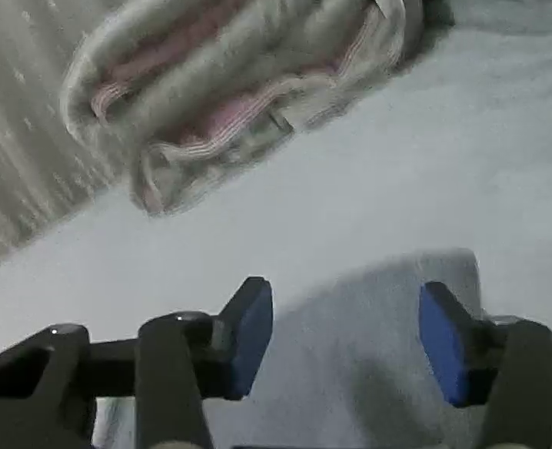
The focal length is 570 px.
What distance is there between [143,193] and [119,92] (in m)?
0.145

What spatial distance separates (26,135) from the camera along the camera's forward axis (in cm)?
196.2

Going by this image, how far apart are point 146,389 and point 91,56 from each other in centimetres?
68.5

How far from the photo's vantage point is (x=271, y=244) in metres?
0.443

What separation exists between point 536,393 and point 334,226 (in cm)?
33.3

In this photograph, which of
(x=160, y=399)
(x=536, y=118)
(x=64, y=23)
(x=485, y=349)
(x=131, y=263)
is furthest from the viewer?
(x=64, y=23)

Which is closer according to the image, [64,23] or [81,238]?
[81,238]

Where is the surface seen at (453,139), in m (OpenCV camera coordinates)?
(0.128, -0.060, 0.396)

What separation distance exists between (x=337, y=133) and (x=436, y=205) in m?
0.273

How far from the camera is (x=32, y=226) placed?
2.042 m

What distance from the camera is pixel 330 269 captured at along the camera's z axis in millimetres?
353

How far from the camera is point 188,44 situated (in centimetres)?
69.4

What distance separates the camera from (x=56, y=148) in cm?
199.6

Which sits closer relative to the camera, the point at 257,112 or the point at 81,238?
the point at 257,112

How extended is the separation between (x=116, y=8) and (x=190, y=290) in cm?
175.4

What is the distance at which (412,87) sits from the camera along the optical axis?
0.565 meters

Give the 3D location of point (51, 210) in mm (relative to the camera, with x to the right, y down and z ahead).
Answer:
(-841, -35, 2039)

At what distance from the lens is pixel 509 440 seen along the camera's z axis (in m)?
0.061

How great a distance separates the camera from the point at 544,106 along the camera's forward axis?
0.344 meters

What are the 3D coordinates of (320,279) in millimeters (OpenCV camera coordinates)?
(27, 33, 350)

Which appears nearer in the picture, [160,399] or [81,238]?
[160,399]

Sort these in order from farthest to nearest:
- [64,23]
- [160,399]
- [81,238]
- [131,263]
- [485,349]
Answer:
1. [64,23]
2. [81,238]
3. [131,263]
4. [485,349]
5. [160,399]

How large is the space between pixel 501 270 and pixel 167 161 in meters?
0.552
